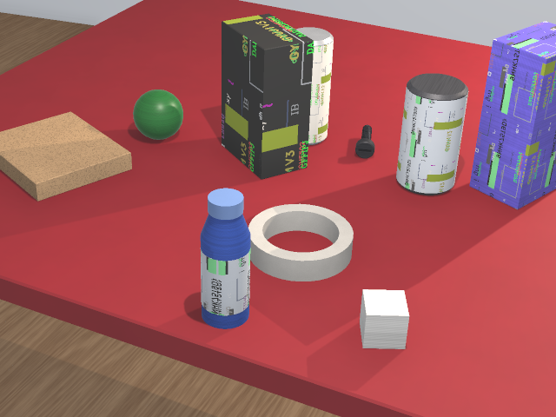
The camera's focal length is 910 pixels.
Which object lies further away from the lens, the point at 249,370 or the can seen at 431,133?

the can seen at 431,133

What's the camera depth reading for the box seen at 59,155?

about 1023 mm

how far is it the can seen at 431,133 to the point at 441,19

about 2703 mm

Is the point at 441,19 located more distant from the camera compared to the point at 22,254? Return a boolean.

true

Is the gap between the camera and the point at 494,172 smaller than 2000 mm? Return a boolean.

true

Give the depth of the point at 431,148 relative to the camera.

about 984 mm

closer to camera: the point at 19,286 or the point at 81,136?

the point at 19,286

